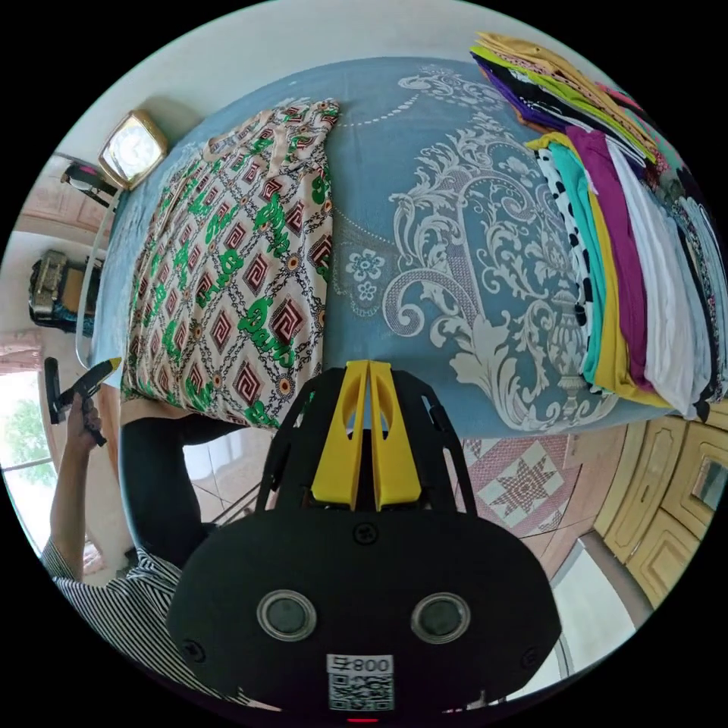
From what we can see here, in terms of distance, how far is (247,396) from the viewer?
304 mm

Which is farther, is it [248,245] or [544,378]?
[248,245]

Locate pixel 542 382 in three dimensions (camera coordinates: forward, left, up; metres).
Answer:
(0.225, -0.235, -0.016)

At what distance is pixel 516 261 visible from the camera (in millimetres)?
231

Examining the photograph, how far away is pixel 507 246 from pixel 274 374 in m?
0.39

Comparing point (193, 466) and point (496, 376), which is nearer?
point (496, 376)

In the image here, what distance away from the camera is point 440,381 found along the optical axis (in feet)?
0.82

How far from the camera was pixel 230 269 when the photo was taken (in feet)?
1.04

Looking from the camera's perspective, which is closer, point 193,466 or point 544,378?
point 544,378

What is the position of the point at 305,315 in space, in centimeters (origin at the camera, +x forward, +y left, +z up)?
(28.1, 8.3, 7.6)

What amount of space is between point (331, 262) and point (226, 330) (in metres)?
0.21

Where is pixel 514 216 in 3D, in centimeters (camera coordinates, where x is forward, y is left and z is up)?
(22.7, -22.9, 23.7)

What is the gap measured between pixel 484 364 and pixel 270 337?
0.30 meters

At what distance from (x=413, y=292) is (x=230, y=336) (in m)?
0.30

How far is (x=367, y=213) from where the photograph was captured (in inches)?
10.68

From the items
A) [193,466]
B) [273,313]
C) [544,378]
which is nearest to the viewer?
[544,378]

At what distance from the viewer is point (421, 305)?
0.846 ft

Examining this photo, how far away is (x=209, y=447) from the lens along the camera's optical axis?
1327 millimetres

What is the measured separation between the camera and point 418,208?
10.08 inches

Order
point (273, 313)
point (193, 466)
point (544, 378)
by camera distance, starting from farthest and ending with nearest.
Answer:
point (193, 466) → point (273, 313) → point (544, 378)

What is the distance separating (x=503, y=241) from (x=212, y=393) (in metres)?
0.53

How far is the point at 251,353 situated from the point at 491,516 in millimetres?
1398

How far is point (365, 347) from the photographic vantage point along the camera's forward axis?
272mm
